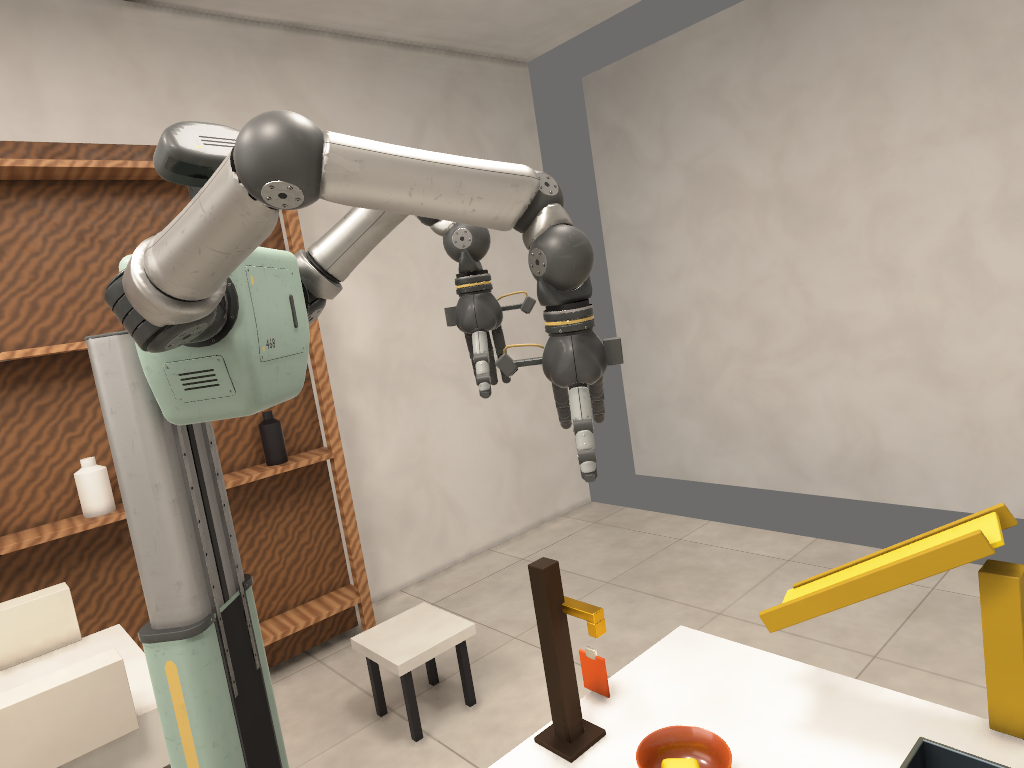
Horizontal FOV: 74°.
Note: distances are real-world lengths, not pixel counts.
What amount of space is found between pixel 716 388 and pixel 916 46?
2.055 m

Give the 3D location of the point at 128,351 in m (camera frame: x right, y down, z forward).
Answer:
(-0.615, -0.052, 1.086)

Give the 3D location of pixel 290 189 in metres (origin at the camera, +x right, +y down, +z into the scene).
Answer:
(-0.224, -0.197, 0.684)

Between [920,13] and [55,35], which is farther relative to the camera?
[920,13]

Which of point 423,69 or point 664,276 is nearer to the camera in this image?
point 423,69

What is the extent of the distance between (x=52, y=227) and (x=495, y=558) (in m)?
2.548

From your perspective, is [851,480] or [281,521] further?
[851,480]

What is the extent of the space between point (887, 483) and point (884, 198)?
1491mm

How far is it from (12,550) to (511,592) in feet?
6.579

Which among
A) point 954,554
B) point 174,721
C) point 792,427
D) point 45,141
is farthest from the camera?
point 792,427

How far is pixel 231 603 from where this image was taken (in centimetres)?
124.5

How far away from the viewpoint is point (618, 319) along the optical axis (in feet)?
15.679

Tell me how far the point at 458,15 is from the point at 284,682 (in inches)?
124.08

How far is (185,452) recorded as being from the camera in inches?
45.73

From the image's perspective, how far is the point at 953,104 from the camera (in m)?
3.089

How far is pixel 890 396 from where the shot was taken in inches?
139.26

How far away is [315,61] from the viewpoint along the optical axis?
3.232 m

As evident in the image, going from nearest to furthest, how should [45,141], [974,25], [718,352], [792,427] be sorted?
[45,141], [974,25], [792,427], [718,352]

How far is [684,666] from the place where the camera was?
1.036 meters

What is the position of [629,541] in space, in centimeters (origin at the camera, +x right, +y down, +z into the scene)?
(64.1, 85.9, 369.0)

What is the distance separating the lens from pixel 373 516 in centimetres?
341.5

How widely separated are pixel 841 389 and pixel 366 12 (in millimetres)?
3096

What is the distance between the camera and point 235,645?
1.239m
